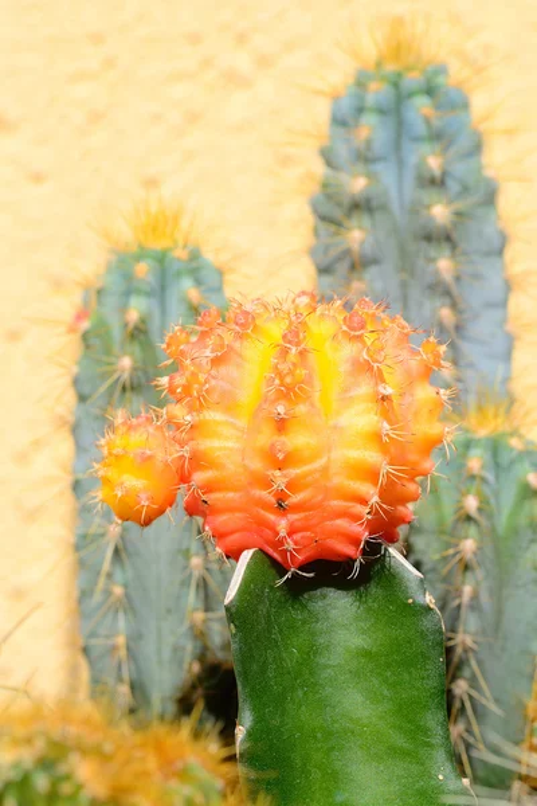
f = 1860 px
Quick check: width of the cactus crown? about 5.3 centimeters
